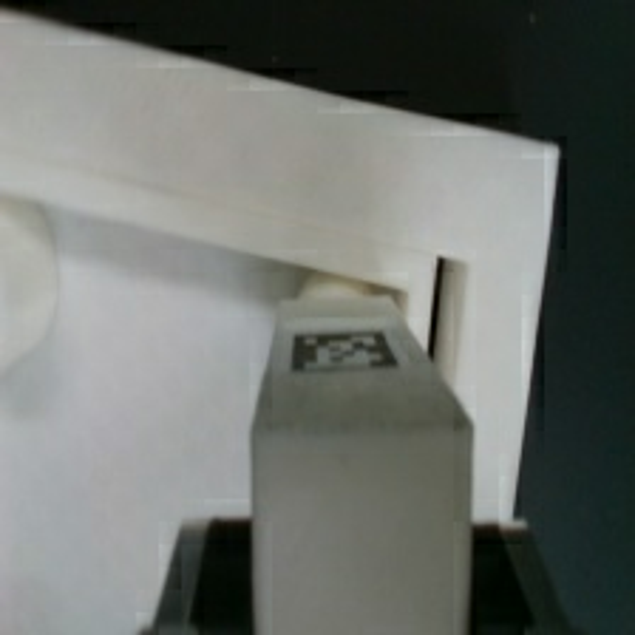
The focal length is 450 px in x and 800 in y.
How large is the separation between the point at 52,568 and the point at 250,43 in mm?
135

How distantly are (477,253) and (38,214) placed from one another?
0.139 metres

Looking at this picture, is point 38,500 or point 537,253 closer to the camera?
point 537,253

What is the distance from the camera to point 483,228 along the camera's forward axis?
0.396 feet

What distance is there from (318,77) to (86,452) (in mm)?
113

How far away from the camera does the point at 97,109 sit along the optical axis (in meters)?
0.123

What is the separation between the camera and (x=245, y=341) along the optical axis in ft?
0.511

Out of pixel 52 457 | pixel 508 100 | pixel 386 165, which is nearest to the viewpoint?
pixel 386 165

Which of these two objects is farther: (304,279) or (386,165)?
(304,279)

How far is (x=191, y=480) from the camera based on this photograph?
0.539 ft

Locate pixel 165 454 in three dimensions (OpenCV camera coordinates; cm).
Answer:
(-5.7, 2.9, 16.3)

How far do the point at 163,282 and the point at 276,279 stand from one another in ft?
0.129

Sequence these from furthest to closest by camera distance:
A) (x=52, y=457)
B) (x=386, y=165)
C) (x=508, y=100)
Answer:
1. (x=52, y=457)
2. (x=508, y=100)
3. (x=386, y=165)

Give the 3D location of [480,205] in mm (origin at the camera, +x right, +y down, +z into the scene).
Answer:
(42, -16, 120)

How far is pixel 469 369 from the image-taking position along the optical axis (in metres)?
0.127

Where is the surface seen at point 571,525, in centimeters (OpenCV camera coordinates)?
(8.8, 4.2, 15.9)

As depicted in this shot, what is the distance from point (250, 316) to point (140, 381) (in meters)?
0.043

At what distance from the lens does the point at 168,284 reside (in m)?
0.154

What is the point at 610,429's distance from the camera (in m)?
0.153

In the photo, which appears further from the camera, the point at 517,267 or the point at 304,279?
the point at 304,279

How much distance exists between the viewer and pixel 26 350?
14.4 centimetres

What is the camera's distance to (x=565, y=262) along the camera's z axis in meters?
0.146

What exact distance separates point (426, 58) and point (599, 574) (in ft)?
0.394
